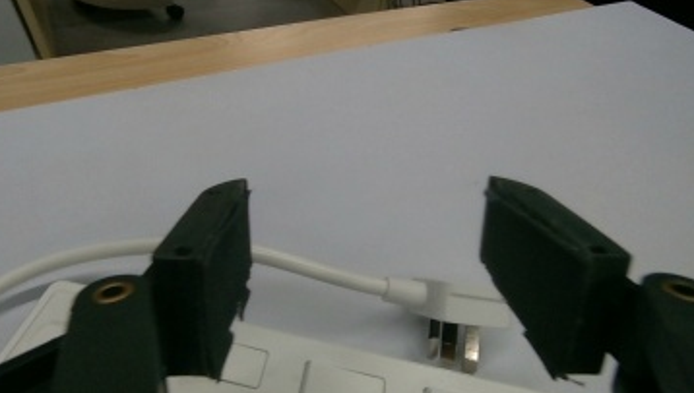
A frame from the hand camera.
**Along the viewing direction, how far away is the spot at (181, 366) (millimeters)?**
70

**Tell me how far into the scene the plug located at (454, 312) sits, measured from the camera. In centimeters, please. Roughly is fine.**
17

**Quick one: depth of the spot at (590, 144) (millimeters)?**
321

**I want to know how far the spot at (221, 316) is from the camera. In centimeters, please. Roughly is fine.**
8

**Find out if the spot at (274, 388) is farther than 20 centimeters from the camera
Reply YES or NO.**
NO.

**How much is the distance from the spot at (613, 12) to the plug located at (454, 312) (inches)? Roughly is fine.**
20

